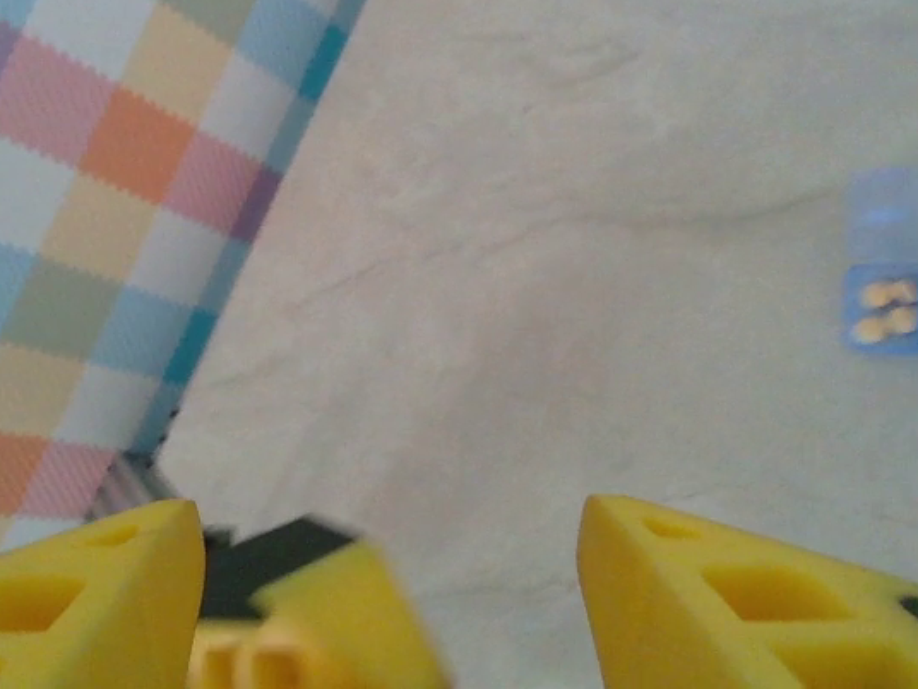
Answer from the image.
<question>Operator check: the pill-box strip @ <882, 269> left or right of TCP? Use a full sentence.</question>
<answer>To reach the pill-box strip @ <882, 269>, the hand has to go right.</answer>
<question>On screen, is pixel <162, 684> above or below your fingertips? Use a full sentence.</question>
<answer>In the image, pixel <162, 684> is below the fingertips.</answer>
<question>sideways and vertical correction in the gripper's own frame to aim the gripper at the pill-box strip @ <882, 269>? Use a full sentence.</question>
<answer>Aligning the claw with the pill-box strip @ <882, 269> in the gripper's frame takes 23.4 centimetres right and 6.0 centimetres down.</answer>
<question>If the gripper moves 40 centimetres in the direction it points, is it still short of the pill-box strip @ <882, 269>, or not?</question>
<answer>No.</answer>
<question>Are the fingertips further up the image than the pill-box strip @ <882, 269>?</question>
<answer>No.</answer>
